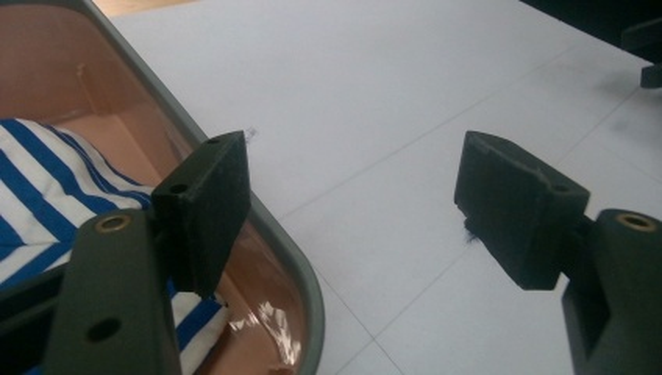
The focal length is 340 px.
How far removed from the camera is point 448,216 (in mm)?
245

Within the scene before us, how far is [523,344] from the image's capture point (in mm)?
195

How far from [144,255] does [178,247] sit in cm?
1.3

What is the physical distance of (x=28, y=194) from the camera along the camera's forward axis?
0.571 feet

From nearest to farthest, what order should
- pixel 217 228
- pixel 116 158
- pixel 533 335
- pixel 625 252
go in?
pixel 625 252 → pixel 217 228 → pixel 533 335 → pixel 116 158

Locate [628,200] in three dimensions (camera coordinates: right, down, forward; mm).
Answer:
(250, 11, 283)

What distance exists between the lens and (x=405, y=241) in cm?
22.7

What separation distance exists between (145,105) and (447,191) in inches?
8.22

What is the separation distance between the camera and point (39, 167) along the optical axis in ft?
0.601

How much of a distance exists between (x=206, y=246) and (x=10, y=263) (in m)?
0.140

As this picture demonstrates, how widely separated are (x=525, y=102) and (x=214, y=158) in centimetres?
36.1

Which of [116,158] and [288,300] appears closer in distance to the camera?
[288,300]

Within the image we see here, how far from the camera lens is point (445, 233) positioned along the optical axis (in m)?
0.236

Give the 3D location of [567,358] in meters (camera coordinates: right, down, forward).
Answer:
(0.136, 0.098, 0.193)

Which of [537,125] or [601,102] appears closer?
[537,125]

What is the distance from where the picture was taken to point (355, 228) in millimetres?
228

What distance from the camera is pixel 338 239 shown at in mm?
221

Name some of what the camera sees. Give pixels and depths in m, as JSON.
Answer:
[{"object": "striped cloth", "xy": [42, 183], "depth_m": 0.179}]
